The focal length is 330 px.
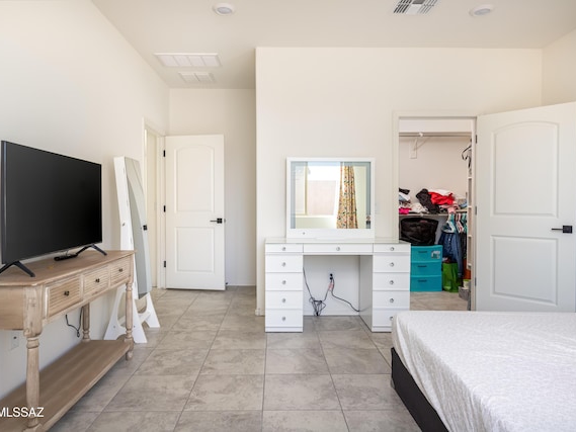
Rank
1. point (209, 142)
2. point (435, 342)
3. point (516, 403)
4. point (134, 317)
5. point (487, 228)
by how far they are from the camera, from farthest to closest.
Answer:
point (209, 142) > point (487, 228) > point (134, 317) > point (435, 342) > point (516, 403)

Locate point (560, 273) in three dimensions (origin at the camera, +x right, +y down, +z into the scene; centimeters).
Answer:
(239, 51, 296)

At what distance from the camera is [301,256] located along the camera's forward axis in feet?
9.70

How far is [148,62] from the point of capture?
3.60 m

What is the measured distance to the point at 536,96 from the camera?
3481mm

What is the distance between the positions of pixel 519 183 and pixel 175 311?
3.65 m

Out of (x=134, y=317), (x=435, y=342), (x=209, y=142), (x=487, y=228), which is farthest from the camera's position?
(x=209, y=142)

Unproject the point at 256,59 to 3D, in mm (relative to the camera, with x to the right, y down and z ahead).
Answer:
(-321, -1589, 3329)

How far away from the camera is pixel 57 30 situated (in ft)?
6.94

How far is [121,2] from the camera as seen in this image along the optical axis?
2.52 meters

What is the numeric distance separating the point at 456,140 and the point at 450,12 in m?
3.00

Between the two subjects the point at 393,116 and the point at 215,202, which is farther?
the point at 215,202

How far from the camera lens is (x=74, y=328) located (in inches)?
91.2

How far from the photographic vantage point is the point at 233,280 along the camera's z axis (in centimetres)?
462

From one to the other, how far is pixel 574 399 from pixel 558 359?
325 millimetres

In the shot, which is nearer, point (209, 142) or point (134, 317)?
point (134, 317)

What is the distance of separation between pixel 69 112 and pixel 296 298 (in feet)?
7.50

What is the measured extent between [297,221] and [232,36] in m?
1.86

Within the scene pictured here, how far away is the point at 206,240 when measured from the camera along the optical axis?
4312 millimetres

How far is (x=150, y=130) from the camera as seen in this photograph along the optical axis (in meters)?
3.85

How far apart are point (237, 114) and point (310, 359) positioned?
335cm

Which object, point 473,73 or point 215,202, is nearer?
point 473,73

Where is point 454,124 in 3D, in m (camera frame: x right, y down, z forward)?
(2.41, -1.33, 4.86)
